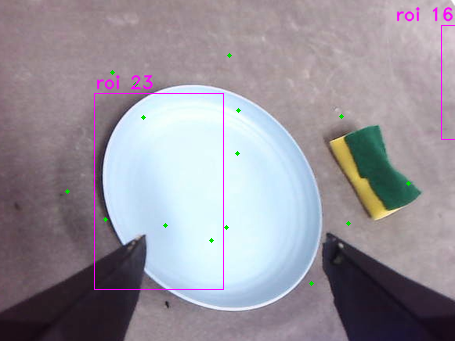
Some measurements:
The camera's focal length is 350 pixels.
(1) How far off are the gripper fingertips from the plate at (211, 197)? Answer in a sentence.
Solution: I'd put it at 19 centimeters.
